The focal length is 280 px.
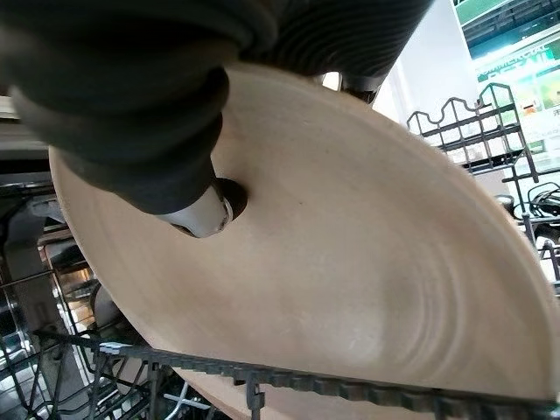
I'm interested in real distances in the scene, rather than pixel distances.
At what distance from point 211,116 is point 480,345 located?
0.12m

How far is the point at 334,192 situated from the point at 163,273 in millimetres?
131

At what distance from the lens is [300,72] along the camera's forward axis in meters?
0.07

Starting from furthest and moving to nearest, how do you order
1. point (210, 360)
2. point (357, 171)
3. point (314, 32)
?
1. point (210, 360)
2. point (357, 171)
3. point (314, 32)

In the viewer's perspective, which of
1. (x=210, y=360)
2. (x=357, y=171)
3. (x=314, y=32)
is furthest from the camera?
(x=210, y=360)

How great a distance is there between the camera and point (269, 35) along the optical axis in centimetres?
5.6

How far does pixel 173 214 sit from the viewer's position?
8.0cm

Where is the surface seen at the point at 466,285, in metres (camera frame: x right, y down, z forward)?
(0.067, 0.020, 0.093)

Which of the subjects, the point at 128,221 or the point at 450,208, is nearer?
the point at 450,208

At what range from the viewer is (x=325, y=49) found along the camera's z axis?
7.0cm

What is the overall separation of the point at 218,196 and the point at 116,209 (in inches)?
3.75

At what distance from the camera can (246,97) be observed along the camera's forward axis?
7.8 centimetres

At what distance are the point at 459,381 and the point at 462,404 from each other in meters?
0.03

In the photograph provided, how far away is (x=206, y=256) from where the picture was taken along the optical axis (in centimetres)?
16.7

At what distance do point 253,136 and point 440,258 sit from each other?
78mm

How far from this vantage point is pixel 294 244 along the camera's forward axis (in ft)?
0.44

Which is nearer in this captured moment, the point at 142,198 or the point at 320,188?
the point at 142,198

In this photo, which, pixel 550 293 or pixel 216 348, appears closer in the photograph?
pixel 550 293

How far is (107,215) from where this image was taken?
6.27 inches

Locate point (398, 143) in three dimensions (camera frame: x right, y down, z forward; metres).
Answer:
(0.032, -0.020, 0.067)

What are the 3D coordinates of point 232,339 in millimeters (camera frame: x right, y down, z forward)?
(-23, 78, 188)

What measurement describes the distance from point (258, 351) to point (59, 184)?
0.15m

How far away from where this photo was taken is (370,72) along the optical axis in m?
0.08
